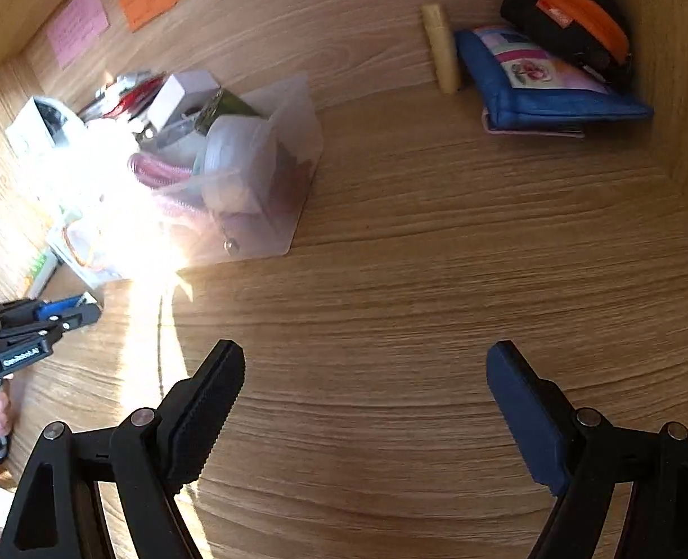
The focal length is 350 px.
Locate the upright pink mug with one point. There isn't an upright pink mug in this view.
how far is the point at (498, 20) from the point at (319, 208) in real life 29.7 cm
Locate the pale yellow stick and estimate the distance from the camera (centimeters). (443, 50), 28.1 cm
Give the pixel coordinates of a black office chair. I can't spot any black office chair.
